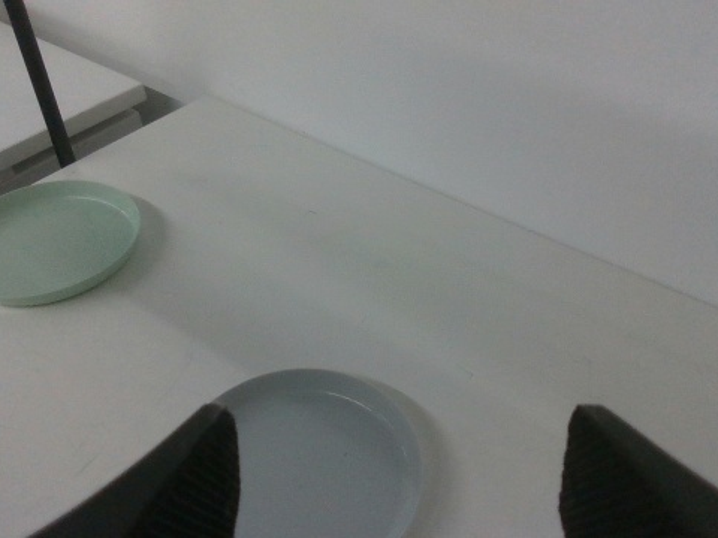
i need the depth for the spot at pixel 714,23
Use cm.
51.4
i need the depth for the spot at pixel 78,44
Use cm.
109.3
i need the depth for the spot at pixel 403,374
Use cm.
57.8
